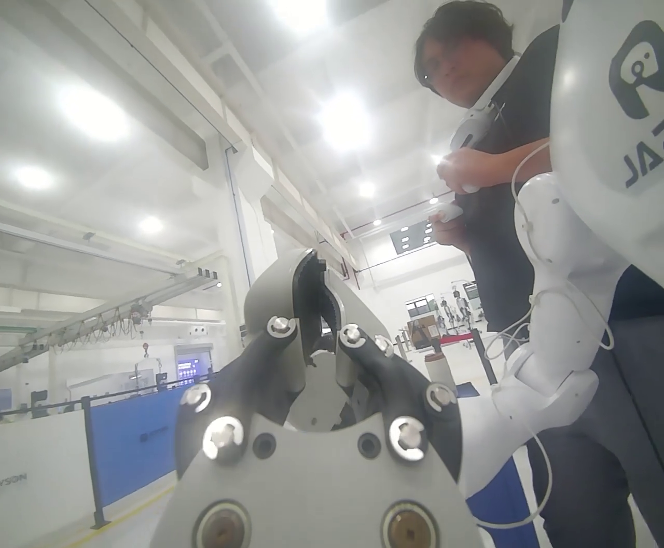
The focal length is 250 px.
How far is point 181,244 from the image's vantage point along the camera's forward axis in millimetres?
5912

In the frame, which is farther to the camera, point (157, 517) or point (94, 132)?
point (94, 132)

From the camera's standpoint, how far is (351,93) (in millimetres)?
5850

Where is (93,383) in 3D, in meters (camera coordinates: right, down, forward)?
(-4.681, 2.226, 4.753)

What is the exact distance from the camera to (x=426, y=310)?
772.4 centimetres

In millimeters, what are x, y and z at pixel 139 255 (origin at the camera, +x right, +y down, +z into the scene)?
(-3486, -349, 4599)

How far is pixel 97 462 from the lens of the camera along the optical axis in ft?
7.17

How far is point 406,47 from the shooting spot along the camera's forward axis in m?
5.08

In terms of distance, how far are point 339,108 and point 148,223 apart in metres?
5.29

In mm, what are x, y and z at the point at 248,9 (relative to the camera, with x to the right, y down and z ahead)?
(-1467, -5159, 4466)

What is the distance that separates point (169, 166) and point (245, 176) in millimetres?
1701

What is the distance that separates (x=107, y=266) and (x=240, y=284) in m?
2.76

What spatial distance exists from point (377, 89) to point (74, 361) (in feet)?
29.96

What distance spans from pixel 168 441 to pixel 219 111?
6.25 meters

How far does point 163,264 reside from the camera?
5.03m

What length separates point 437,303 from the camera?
24.915 ft

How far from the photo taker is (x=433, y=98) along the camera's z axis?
5922 millimetres

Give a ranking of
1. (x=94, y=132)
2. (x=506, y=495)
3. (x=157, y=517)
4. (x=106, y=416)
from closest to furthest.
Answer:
(x=506, y=495)
(x=157, y=517)
(x=106, y=416)
(x=94, y=132)

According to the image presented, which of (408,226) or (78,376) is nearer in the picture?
(78,376)

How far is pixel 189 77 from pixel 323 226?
541.3 centimetres

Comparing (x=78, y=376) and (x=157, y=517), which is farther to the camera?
(x=78, y=376)

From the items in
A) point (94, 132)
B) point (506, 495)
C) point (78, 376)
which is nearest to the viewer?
point (506, 495)

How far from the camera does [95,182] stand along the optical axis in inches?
168.44
